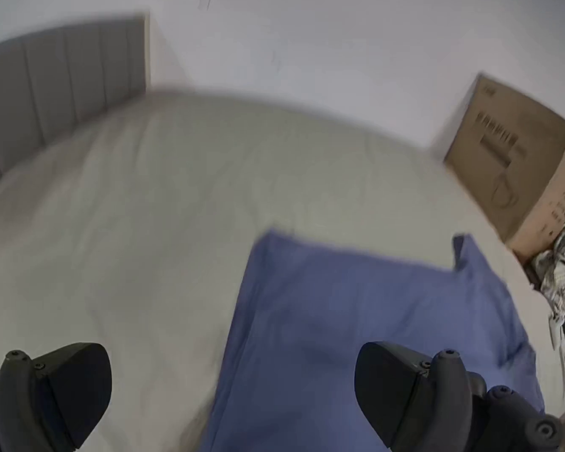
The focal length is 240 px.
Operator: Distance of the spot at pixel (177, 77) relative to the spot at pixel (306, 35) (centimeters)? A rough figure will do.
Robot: ~60 centimeters
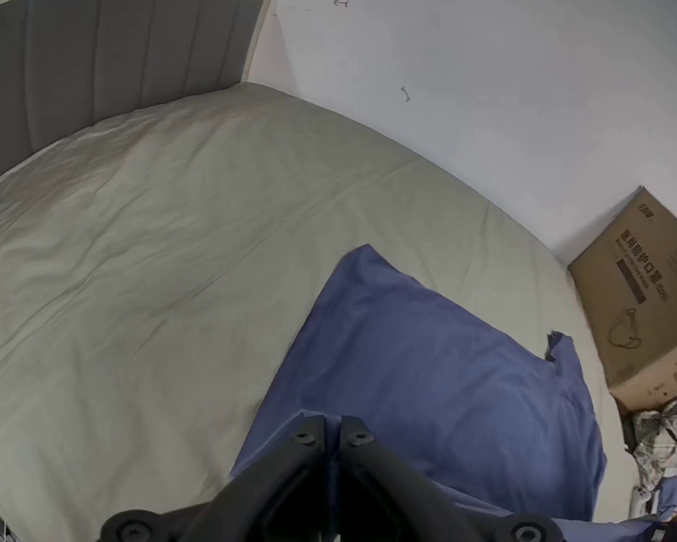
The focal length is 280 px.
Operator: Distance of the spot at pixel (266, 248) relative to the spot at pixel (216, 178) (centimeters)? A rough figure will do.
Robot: ~17 centimeters
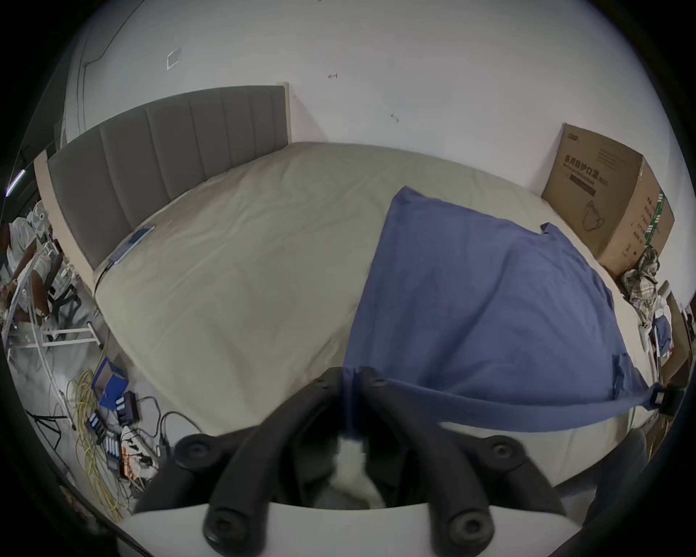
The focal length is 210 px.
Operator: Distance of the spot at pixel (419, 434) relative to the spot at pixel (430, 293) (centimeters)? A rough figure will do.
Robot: ~20 centimeters
